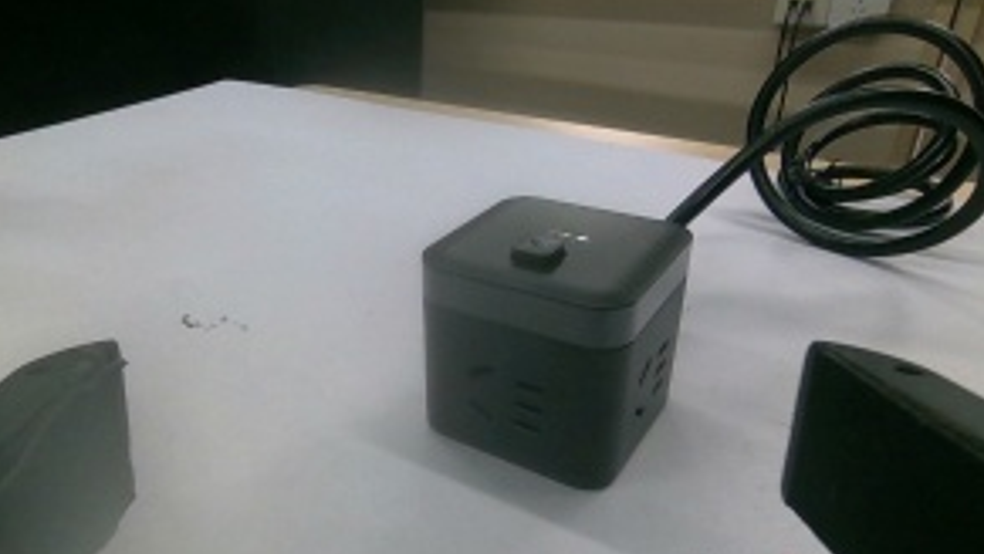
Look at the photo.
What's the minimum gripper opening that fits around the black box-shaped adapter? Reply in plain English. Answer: Width-wise, the black box-shaped adapter comes in at 7.1cm.
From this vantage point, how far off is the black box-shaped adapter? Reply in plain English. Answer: As far as I can tell, the black box-shaped adapter is 18.0cm from the camera.
